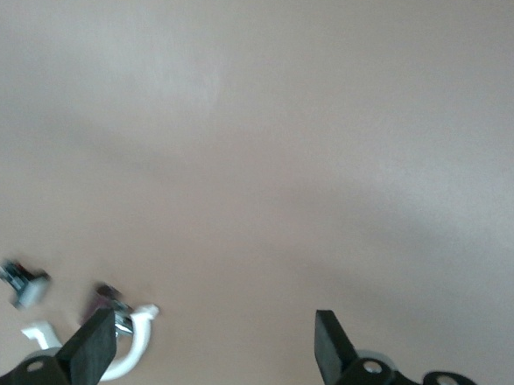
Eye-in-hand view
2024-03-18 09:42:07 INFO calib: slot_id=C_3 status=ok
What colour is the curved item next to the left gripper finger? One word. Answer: White
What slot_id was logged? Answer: C_3
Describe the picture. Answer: Two black gripper fingers reach in from the bottom edge over a plain beige-grey surface, with a curved white item and some small blurry dark and silvery objects at the lower left.
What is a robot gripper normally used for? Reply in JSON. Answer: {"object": "robot gripper", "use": "grasping and moving objects"}
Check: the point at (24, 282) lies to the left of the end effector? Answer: Yes.
